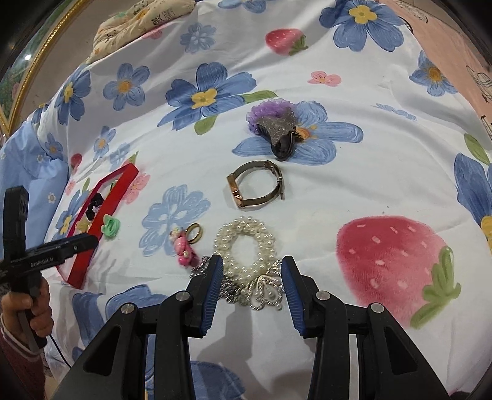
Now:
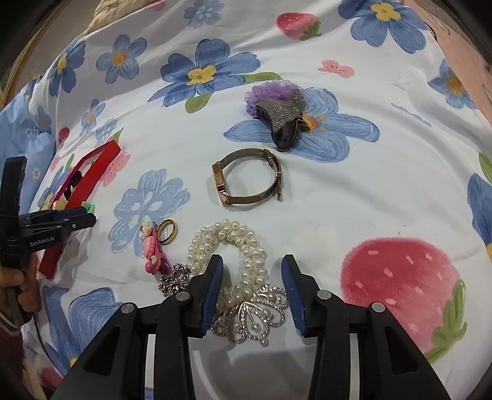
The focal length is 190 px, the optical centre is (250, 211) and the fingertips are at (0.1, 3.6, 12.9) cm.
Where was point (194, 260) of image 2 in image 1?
[219, 249]
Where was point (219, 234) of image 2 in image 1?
[237, 228]
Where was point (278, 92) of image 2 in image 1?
[274, 110]
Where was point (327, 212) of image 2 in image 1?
[321, 203]
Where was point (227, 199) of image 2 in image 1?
[241, 202]
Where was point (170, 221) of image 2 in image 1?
[195, 225]
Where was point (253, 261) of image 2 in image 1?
[265, 243]
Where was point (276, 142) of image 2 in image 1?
[276, 154]
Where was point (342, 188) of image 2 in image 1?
[332, 184]
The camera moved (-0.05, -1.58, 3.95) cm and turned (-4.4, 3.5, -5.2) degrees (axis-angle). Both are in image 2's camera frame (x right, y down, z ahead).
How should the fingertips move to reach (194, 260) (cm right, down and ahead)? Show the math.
Match in image 1: (219, 249)
Lens distortion: too large to triangulate
Depth by eye ≈ 13.2 cm
Right of the camera ≈ -4.1 cm
Down from the camera ≈ 3.6 cm
From the fingertips = (right, down, depth) − fingertips = (-4.1, 3.6, 13.2) − (0.1, 3.6, 12.9) = (-4.2, 0.0, 0.3) cm
Would closing now pinch that exact spot? maybe
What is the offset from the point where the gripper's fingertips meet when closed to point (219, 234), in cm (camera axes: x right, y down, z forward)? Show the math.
Match in image 1: (237, 228)
Lens distortion: small
With the camera's turn undone = (237, 228) rotated by (4.4, -3.5, 5.2) degrees = (225, 212)
Shift in y = 212 − 234 = -22 px
Pixels from centre = 212 − 211 = 1 px
Depth = (focal length × move down − pixels from centre × move ahead) / shift = (190 × (-1.58) − 1 × 3.95) / (-22) = (-300.2 − 3.95) / (-22) = -304.15 / (-22) = 13.8 cm
Right of the camera = (x − centre x) × depth / focal length = (219 − 250) × 13.8 / 190 = -2.3 cm
Down from the camera = (y − centre y) × depth / focal length = (234 − 211) × 13.8 / 190 = 1.7 cm
From the fingertips = (right, down, depth) − fingertips = (-2.3, 1.7, 13.8) − (0.1, 3.6, 12.9) = (-2.4, -1.9, 0.9) cm
Would closing now pinch that exact spot? maybe
